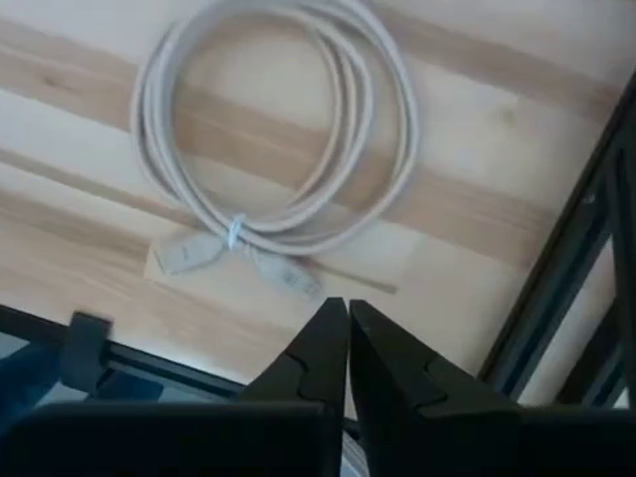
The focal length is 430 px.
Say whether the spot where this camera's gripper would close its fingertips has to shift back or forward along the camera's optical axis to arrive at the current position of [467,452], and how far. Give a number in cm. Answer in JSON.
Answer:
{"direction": "back", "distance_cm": 6.5}

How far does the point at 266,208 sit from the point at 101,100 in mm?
119

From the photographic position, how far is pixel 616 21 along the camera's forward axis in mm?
233

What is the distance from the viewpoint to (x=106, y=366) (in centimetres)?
32.7

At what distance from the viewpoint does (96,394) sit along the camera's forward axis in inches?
12.98

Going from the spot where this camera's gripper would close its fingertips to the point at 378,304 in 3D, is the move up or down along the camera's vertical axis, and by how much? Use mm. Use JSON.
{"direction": "down", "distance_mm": 27}

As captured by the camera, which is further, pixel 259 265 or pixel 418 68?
pixel 259 265

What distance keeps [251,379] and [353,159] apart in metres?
0.187

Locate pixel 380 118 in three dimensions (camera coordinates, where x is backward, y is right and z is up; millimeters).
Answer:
(-256, 37, 71)

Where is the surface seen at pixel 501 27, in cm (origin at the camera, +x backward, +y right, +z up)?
(-23.6, 10.0, 11.5)

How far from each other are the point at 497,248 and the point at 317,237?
0.388 ft

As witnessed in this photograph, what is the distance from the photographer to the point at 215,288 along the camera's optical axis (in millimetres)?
303

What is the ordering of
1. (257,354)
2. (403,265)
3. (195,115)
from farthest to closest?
1. (257,354)
2. (403,265)
3. (195,115)

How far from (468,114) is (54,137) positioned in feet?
0.832

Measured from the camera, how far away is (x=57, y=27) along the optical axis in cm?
24.3

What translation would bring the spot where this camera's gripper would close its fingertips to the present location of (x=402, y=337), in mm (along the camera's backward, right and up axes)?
(28, 8, 1)

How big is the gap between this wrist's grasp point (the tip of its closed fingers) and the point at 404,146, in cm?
17.4

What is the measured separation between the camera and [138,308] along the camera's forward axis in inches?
12.25

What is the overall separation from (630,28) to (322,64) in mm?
166

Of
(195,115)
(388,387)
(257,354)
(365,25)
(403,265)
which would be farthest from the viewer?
(257,354)

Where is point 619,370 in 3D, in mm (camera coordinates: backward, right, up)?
(-303, 210, -92)

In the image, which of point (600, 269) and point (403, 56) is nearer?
point (403, 56)

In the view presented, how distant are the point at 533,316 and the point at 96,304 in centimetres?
30.4

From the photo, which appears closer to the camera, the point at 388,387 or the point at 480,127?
the point at 388,387

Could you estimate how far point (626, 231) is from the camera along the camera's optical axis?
0.779 feet

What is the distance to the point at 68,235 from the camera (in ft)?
0.955

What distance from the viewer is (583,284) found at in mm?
281
